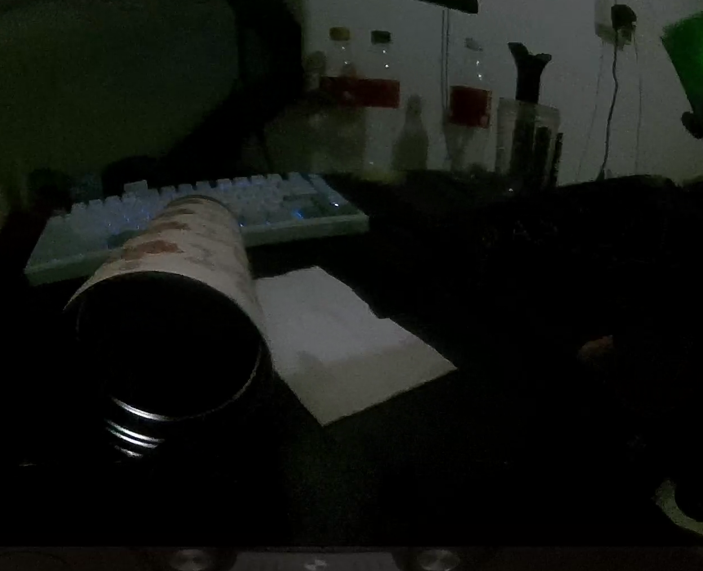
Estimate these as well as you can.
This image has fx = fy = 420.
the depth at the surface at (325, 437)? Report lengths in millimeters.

171 millimeters.

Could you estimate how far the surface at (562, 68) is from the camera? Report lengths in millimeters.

I'd say 785 millimeters.

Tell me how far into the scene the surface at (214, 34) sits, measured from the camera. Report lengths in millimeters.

Roughly 497 millimeters from the viewpoint.

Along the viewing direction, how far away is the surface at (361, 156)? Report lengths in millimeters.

Looks like 687 millimeters.

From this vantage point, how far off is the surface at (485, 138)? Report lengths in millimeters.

628 millimeters from the camera.

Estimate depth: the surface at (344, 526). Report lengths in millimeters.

I'd say 131 millimeters.

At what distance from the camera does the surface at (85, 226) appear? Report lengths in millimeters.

Depth: 331 millimeters.

